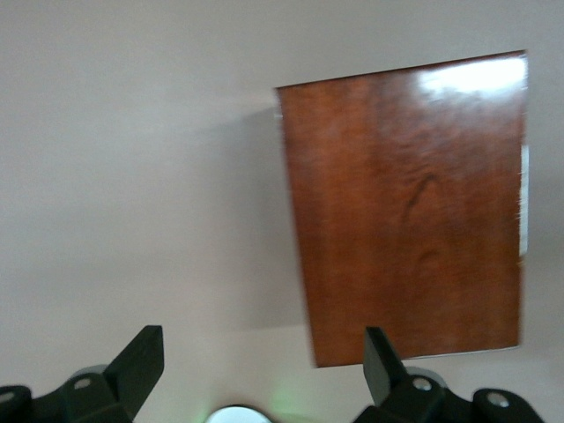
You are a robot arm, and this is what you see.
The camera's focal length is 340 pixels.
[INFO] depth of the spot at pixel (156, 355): 14.3 centimeters
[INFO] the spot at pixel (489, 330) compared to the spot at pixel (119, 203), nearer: the spot at pixel (489, 330)
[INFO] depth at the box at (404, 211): 38.4 centimeters
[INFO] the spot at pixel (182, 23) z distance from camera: 54.6 centimeters
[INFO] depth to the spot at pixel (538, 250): 59.7 centimeters
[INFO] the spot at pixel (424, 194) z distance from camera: 37.8 centimeters
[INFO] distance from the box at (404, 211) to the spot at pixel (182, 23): 45.8 centimeters
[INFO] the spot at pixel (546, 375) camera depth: 65.6 centimeters
